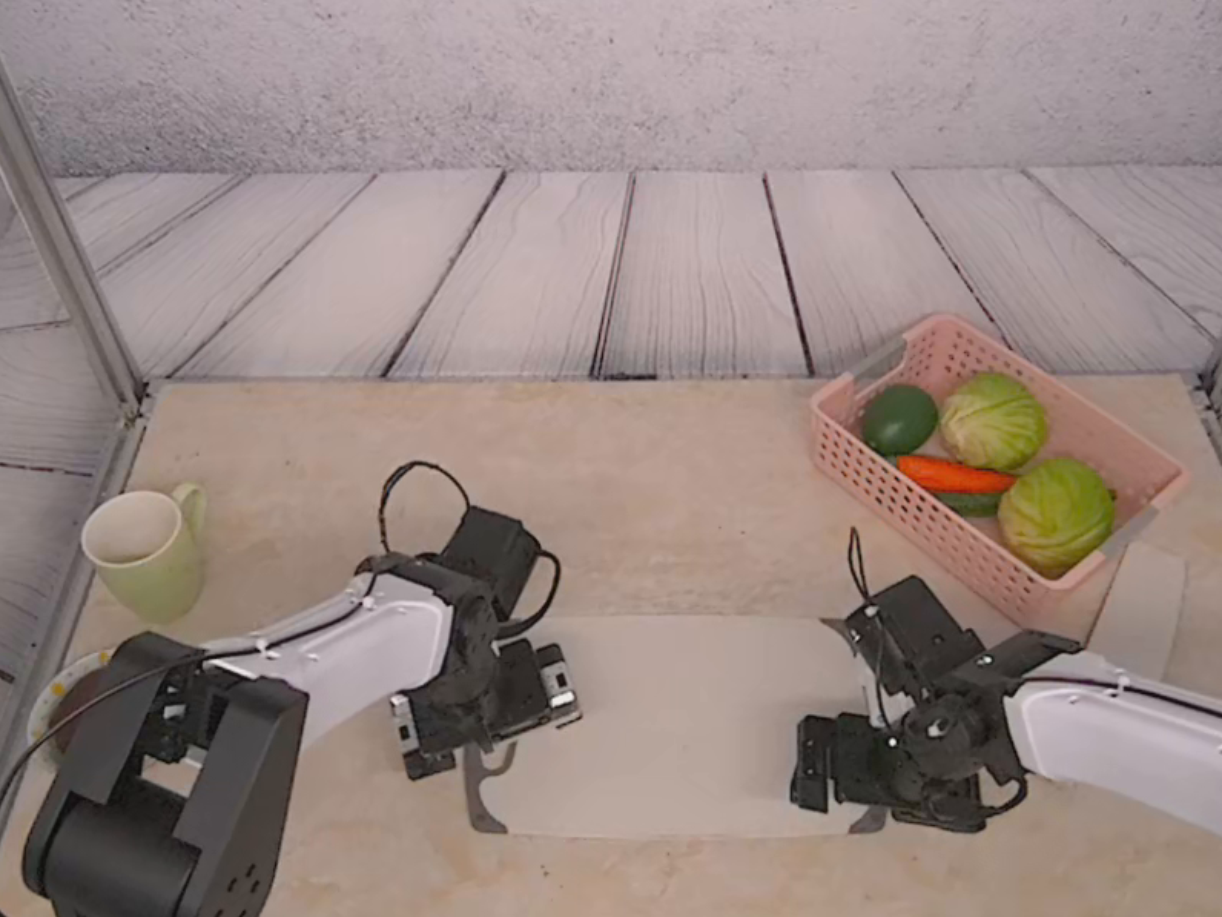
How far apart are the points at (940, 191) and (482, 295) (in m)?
0.460
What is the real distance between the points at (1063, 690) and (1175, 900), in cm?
37.7
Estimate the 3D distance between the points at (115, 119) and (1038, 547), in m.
0.909
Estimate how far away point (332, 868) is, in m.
0.905
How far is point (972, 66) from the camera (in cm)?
100.0
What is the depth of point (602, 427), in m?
1.205
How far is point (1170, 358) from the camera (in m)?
1.256
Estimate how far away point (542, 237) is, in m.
1.132
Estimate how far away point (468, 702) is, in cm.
82.1
